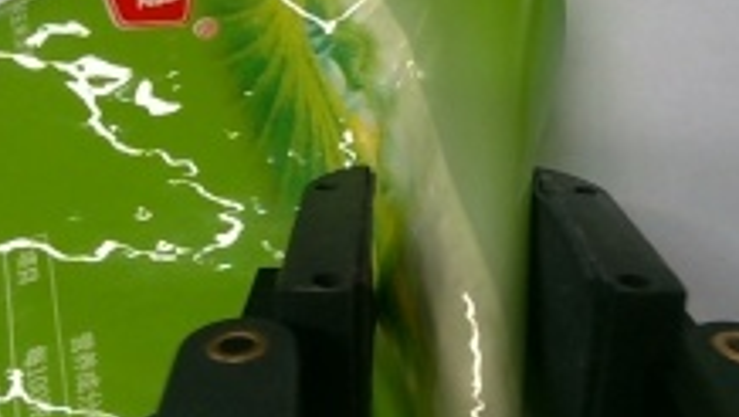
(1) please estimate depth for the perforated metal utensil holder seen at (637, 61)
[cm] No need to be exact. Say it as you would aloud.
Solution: Not in frame
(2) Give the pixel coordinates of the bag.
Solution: (181, 218)
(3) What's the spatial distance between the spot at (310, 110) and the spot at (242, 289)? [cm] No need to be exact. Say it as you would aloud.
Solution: Three centimetres
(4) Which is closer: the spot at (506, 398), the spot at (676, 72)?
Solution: The spot at (506, 398)
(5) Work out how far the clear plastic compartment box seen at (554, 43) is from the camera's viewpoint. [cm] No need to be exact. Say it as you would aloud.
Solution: No clear plastic compartment box visible
